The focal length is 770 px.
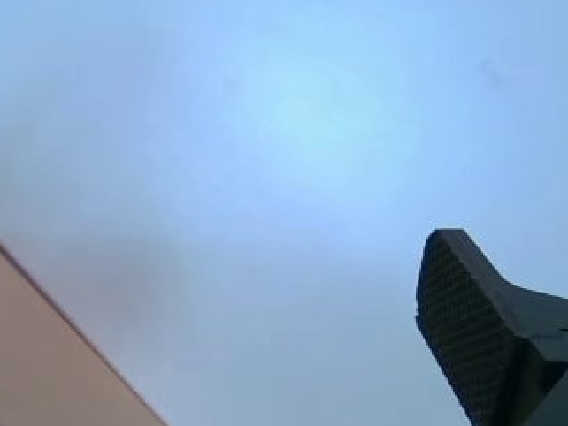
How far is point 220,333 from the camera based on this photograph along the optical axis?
426mm

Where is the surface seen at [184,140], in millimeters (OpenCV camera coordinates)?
(-53, -39, 408)

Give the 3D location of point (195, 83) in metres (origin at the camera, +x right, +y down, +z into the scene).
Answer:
(-0.047, -0.068, 0.405)

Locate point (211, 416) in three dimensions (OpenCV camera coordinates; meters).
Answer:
(-0.041, 0.114, 0.430)

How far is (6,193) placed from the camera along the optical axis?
394mm

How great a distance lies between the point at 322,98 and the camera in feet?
1.37

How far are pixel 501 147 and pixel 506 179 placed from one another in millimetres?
17

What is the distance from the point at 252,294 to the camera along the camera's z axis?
1.396 ft

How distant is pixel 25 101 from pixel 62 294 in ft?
0.34

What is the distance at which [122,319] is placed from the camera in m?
0.41

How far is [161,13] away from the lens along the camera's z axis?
0.40m

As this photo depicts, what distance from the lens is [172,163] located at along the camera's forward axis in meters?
0.41

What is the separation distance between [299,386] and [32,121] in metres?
0.21

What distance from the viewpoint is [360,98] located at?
0.42 metres

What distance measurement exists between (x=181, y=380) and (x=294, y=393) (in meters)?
0.06

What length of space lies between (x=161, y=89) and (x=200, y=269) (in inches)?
3.92

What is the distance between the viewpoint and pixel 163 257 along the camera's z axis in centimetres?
41.5
